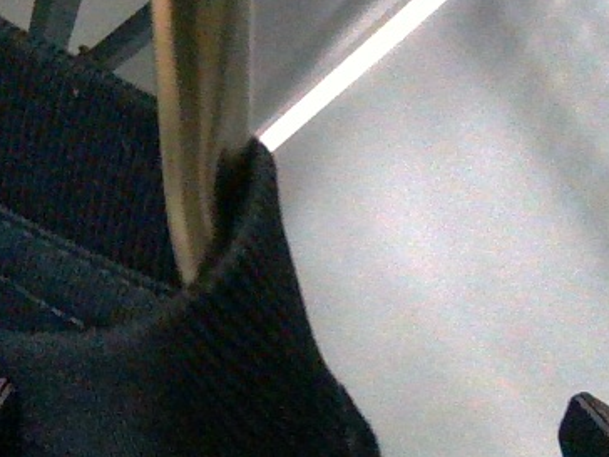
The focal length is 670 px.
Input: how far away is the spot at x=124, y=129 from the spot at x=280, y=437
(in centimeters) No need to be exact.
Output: 4 cm
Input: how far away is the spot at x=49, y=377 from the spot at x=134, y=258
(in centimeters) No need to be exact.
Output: 2 cm
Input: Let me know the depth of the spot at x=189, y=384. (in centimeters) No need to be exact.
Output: 7 cm from the camera.
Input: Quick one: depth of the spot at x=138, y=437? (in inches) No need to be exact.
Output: Looks like 3 in.
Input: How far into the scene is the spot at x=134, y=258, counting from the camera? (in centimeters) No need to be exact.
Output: Its depth is about 8 cm.
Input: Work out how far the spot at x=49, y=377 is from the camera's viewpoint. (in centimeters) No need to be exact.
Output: Roughly 8 cm.
